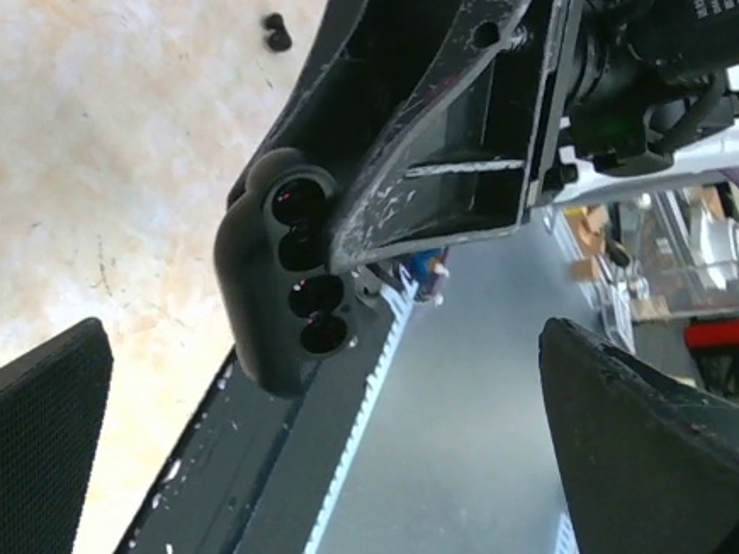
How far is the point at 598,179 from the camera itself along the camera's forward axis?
1.549 ft

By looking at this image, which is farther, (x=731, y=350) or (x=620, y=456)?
(x=731, y=350)

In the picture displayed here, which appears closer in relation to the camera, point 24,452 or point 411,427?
point 24,452

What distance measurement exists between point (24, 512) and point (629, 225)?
44.41 inches

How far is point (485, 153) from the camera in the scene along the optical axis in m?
0.233

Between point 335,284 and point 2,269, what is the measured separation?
0.201 meters

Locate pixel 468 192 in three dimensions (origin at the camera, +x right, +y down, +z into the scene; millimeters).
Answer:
(31, -27, 239)

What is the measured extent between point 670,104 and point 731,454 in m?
0.285

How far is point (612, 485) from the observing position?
0.384 feet

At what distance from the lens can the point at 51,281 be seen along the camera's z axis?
13.62 inches

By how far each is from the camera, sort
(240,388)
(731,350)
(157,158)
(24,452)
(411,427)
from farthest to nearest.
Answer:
(731,350) → (411,427) → (240,388) → (157,158) → (24,452)

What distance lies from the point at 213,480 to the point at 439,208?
0.256 m

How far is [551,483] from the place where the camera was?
2.604 feet

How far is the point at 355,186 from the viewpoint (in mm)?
197

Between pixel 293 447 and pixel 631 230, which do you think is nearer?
pixel 293 447

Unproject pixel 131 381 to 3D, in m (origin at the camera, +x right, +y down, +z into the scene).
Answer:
(-0.125, 0.054, 0.379)

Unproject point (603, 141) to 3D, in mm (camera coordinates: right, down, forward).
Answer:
(108, -63, 345)

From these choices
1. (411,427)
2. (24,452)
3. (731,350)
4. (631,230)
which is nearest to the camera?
(24,452)

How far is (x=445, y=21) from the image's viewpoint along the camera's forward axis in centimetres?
23.9

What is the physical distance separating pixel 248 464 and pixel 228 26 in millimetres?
280

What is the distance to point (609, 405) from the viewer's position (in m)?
0.118

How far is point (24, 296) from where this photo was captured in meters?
0.334

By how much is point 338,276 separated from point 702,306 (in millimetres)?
1021
